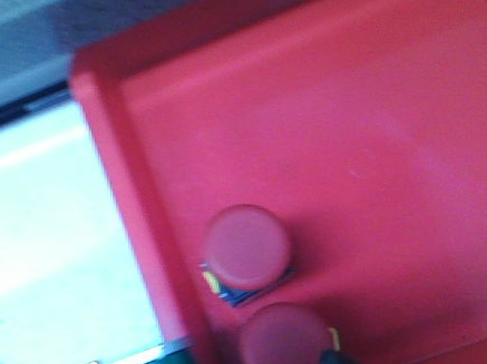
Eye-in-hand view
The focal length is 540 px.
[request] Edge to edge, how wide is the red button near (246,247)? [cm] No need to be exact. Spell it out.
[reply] three centimetres
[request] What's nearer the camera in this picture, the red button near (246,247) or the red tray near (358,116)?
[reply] the red button
